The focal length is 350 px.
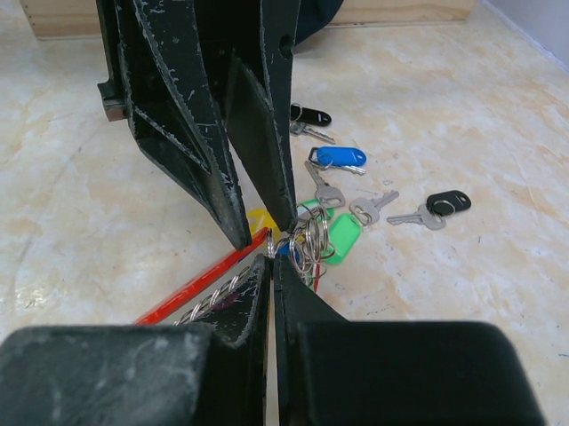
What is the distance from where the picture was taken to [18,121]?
0.916ft

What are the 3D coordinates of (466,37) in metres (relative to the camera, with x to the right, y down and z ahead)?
(0.268, -0.263, 0.507)

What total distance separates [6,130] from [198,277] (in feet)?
0.65

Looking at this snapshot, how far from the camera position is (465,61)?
1.530 feet

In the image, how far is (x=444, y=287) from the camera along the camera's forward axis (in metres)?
0.27

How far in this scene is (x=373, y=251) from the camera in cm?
27.1

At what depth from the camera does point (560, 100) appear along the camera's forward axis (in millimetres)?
455

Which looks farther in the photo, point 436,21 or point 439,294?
point 436,21

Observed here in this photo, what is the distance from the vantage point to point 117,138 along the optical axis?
0.943ft

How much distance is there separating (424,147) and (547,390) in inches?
8.81

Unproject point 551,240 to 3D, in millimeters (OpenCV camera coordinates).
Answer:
(242, 23, 312)

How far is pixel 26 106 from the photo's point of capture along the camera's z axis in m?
0.29

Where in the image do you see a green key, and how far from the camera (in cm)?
[342, 235], 26.7 cm

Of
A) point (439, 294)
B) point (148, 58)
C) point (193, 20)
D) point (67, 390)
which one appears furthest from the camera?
point (439, 294)

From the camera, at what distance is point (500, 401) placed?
1.17 inches

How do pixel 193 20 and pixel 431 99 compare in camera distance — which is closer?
pixel 193 20

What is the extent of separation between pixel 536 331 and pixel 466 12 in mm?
479

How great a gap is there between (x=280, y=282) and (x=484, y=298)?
0.737 ft
